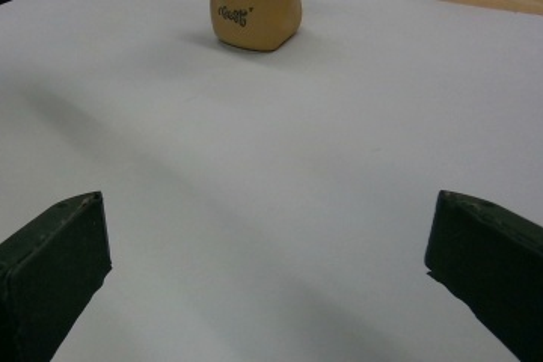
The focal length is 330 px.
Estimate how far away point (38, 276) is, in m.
0.064
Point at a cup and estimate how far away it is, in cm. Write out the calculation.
Position in the image: (255, 23)
Edges: (213, 26), (299, 26)
Apparent size = 299 - 213 = 86 px
Real size ≈ 7.8 cm
Distance from the camera = focal length * real size / apparent size = 330 * 7.8 / 86 = 29.9 cm
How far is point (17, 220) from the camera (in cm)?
19.9
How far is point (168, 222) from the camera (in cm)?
18.3
